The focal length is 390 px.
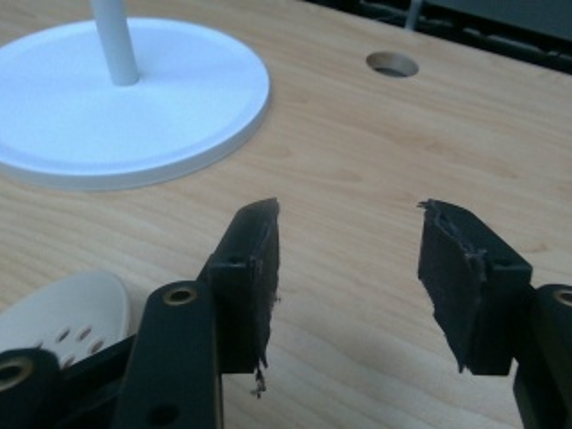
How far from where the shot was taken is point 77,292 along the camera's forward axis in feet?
0.588

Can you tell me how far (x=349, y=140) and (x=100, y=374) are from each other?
23.6 cm

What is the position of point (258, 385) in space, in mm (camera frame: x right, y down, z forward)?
(-11, 68, 156)

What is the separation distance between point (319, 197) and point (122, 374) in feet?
0.583

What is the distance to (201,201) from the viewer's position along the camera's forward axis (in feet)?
0.753

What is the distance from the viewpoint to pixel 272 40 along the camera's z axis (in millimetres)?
370

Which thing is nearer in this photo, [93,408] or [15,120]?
[93,408]

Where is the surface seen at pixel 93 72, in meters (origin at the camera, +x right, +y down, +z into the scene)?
(-0.142, -0.106, 0.297)

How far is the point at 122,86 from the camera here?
286 millimetres

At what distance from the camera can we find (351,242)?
21.4 centimetres

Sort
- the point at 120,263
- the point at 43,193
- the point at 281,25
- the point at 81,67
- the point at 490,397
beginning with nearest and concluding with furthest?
the point at 490,397 < the point at 120,263 < the point at 43,193 < the point at 81,67 < the point at 281,25

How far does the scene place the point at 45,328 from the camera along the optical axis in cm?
16.7

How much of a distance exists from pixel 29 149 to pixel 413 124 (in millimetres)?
256

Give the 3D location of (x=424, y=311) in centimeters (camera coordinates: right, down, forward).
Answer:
(6.9, 4.8, 18.8)

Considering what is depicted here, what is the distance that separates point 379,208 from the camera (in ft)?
0.763

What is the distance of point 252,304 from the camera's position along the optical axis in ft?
0.251

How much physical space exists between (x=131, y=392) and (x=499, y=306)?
0.065 m

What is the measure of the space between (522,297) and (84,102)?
286 mm

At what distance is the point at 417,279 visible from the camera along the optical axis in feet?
0.654

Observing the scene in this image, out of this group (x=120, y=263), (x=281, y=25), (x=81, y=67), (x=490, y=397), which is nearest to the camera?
(x=490, y=397)

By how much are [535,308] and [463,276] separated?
0.014 meters

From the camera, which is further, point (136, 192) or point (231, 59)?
point (231, 59)

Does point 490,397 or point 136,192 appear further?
point 136,192
